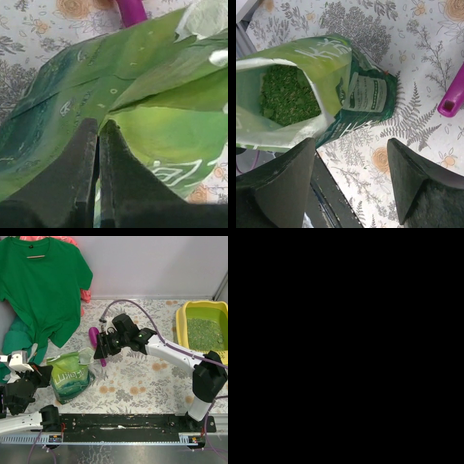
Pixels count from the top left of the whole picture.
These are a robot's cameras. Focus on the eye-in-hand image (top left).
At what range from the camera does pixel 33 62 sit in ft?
1.431

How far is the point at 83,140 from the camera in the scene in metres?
0.122

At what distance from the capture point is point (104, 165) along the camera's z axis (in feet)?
0.343

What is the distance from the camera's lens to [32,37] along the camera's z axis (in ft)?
1.457

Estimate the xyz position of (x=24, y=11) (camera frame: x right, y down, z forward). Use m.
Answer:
(-0.099, -0.113, 0.450)

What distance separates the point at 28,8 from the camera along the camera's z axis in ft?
1.486

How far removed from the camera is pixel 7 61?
1.392ft

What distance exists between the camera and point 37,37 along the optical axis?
0.447 metres

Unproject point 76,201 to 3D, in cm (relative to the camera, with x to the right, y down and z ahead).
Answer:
(-0.7, 1.6, 8.1)

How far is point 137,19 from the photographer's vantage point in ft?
1.552

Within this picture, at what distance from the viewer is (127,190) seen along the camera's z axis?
87 millimetres
